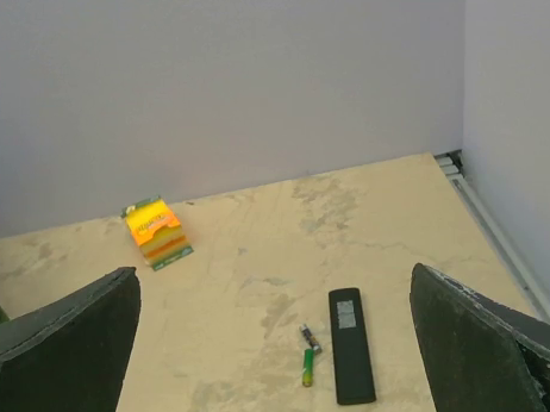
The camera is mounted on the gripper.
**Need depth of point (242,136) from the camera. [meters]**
Approx. 0.804 m

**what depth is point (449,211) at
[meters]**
Approx. 0.682 m

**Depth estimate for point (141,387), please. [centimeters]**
Approx. 54.0 cm

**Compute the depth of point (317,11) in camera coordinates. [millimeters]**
Approx. 694 mm

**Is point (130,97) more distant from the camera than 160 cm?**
No

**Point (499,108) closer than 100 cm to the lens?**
Yes

